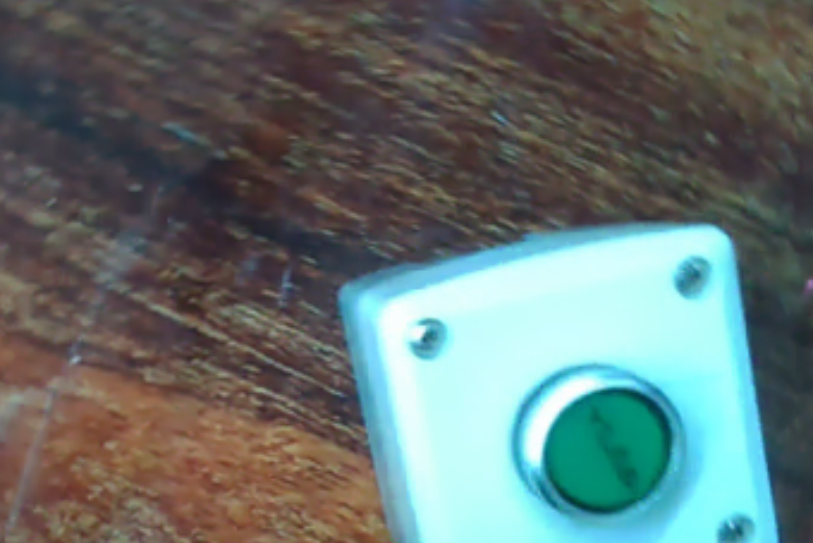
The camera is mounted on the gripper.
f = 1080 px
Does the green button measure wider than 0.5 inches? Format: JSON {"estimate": true}
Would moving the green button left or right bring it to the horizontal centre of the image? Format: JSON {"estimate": "left"}
